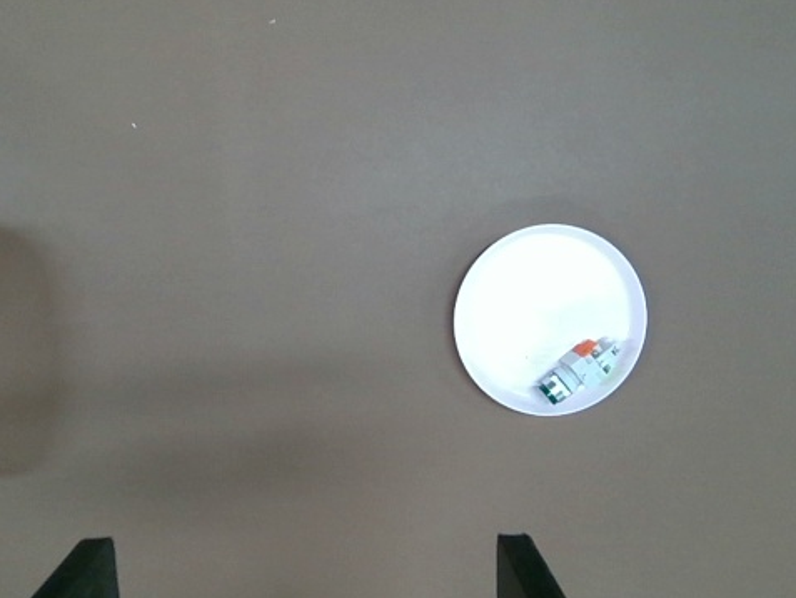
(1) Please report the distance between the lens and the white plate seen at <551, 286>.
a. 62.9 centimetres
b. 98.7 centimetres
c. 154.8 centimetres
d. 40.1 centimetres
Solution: a
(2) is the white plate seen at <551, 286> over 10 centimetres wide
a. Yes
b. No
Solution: a
